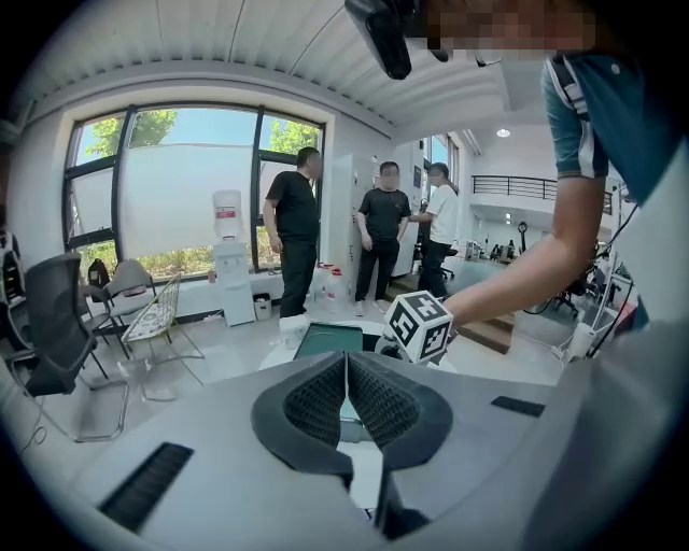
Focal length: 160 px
> does the point at column 228, row 144 sit further than 0.7 m away from the lens
A) Yes
B) No
A)
> distance from camera to the point at column 373, row 242?
A) 6.0 m
B) 10.2 m
C) 3.5 m
D) 2.1 m
D)
> Quick check: how far is the point at column 228, row 144 from the point at column 478, row 178?
A) 4.6 m
B) 10.1 m
B)
> The point at column 464, row 228 and the point at column 273, row 333: which one is nearer to the camera?
A) the point at column 273, row 333
B) the point at column 464, row 228
A)
